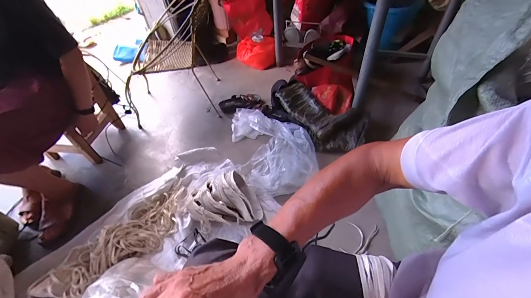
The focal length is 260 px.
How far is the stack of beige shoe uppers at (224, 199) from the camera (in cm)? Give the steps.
Edge pixels: (186, 206), (261, 206)
Physical size ~ 28.1 cm
Size in pixels = 261 - 186 = 75 px
Distance from the camera = focal length * physical size / size in pixels = 260 * 28.1 / 75 = 97.4 cm
